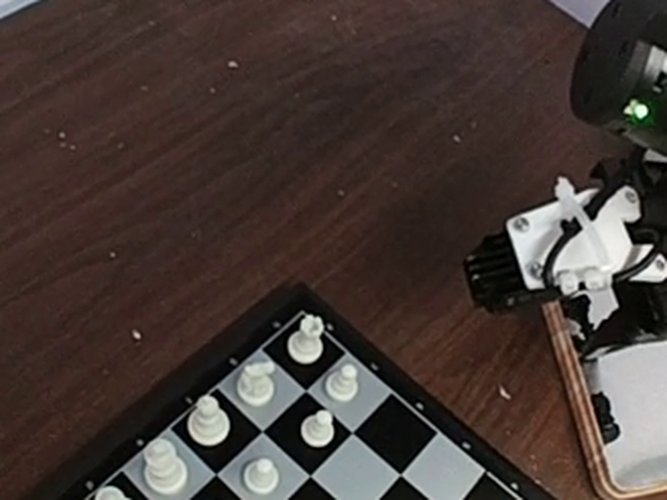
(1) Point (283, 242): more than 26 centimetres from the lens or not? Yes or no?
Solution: yes
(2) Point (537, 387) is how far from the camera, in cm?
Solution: 38.2 centimetres
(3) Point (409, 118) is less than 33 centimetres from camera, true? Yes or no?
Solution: no
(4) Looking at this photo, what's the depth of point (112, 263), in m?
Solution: 0.377 metres
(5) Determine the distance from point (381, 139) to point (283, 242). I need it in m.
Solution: 0.114 metres
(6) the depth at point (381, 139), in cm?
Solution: 47.0 centimetres
